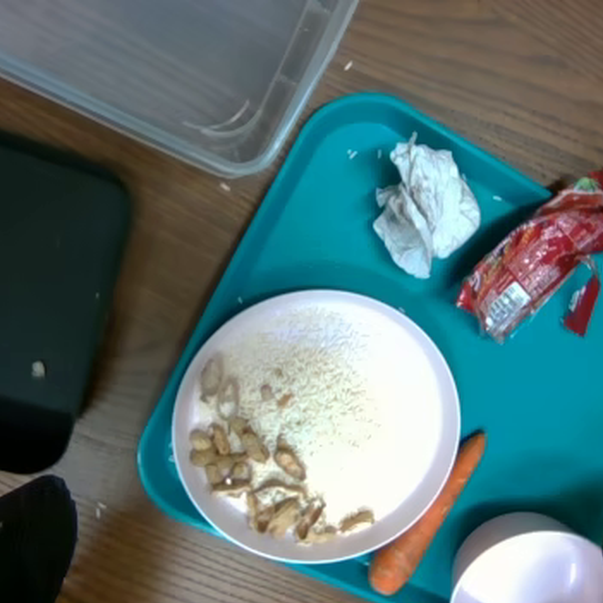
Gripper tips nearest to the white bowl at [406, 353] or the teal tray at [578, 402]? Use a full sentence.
Of the white bowl at [406, 353] and the teal tray at [578, 402], the manipulator's fingertips sit nearer to the white bowl.

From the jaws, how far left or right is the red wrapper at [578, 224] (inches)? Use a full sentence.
Lining my fingers up with the red wrapper at [578, 224] takes a sideways move of 5.9 in right.

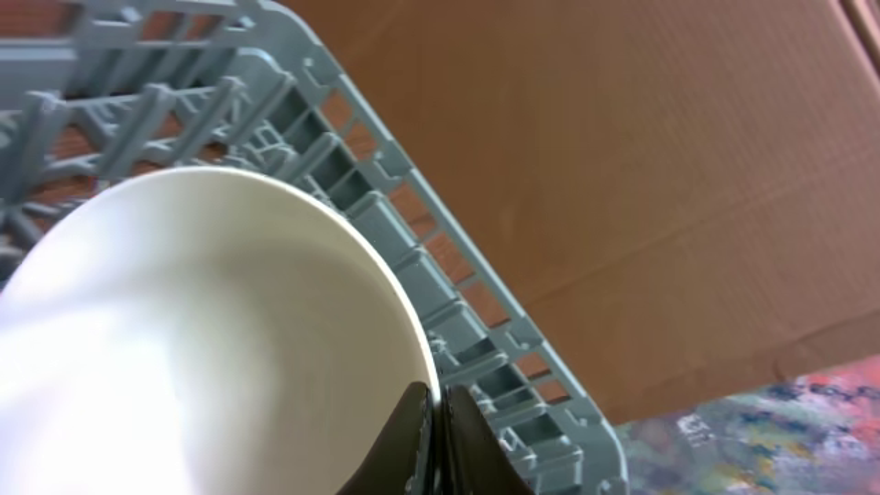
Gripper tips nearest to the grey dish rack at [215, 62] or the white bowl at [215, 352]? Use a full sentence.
Of the grey dish rack at [215, 62] and the white bowl at [215, 352], the manipulator's fingertips sit nearer to the white bowl.

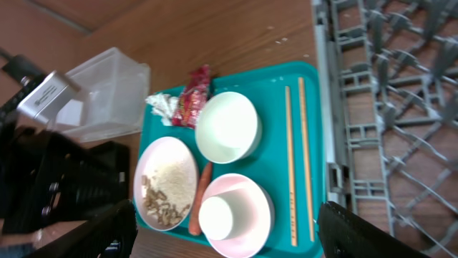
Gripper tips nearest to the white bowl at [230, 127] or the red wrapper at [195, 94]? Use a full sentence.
Of the white bowl at [230, 127] and the red wrapper at [195, 94], the manipulator's fingertips sit nearer to the white bowl.

